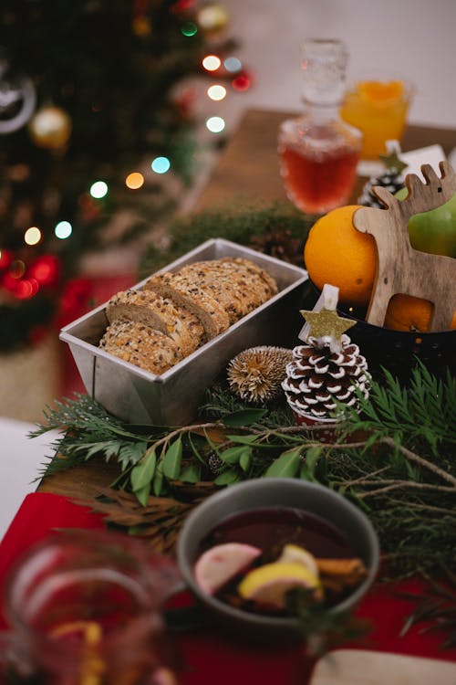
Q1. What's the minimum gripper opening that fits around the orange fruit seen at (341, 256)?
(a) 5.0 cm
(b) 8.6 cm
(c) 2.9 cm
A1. (b) 8.6 cm

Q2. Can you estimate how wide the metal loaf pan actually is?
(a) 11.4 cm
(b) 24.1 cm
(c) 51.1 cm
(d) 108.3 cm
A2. (a) 11.4 cm

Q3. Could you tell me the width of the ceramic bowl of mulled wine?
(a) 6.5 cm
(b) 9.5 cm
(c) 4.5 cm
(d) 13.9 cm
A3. (d) 13.9 cm

